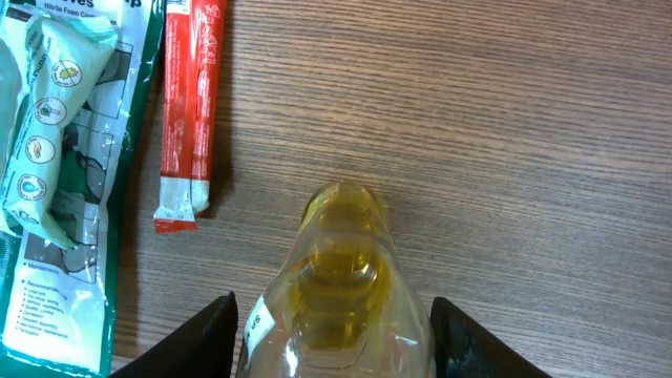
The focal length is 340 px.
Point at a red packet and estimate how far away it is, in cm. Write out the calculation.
Location: (194, 19)
Edge pixels: (164, 114), (215, 117)
Span in the image = sqrt((215 - 164)**2 + (117 - 114)**2) = 51 px
Real span ~ 2.6 cm
Depth = focal length * real span / span in the image = 340 * 2.6 / 51 = 17.3 cm
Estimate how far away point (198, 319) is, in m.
0.077
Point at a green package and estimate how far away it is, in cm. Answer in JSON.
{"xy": [57, 278], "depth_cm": 19.9}
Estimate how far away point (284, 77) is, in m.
0.184
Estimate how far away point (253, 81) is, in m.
0.186
